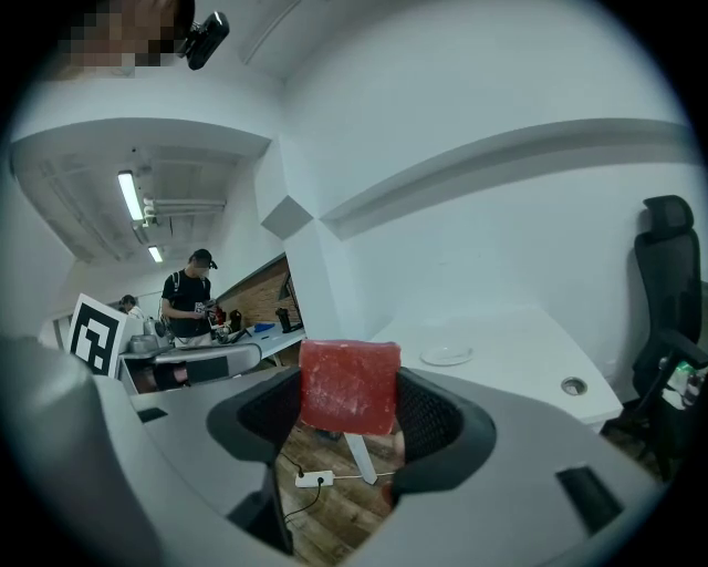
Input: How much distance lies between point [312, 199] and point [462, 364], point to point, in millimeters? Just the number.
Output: 1095
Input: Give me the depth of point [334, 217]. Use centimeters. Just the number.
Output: 102
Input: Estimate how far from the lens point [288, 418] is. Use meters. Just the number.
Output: 0.08
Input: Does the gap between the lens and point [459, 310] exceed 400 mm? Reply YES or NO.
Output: YES
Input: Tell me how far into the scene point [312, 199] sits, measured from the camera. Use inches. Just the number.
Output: 37
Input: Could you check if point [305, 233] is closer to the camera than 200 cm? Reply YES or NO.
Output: YES
